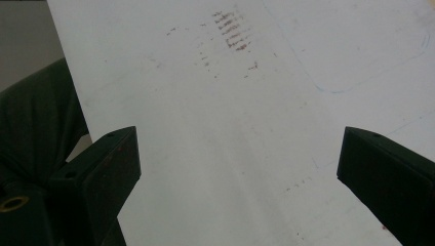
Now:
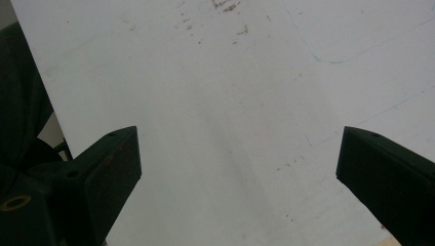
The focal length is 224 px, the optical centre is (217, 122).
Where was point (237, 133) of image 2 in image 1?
[249, 156]
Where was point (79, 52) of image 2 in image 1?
[113, 86]
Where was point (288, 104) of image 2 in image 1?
[295, 129]
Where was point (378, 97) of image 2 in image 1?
[378, 123]
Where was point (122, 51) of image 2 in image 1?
[149, 85]
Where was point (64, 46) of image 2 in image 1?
[101, 81]
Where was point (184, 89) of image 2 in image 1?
[202, 117]
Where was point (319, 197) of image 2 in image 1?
[328, 216]
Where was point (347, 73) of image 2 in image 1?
[348, 101]
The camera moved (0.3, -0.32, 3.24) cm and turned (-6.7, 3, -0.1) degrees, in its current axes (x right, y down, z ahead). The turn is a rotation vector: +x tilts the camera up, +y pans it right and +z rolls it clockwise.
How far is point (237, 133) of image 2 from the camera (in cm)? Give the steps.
In image 1: (249, 156)
Lens distortion: small
Corrected for the turn = (249, 156) rotated by (6.7, -3, 0.1) degrees = (237, 129)
Shift in y = 129 - 133 = -4 px, too small to triangulate
Depth ≈ 25.2 cm
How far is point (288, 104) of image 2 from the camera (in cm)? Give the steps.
In image 1: (295, 129)
Lens distortion: small
Corrected for the turn = (295, 129) rotated by (6.7, -3, 0.1) degrees = (282, 103)
Shift in x = 282 - 288 = -6 px, too small to triangulate
Depth ≈ 25.5 cm
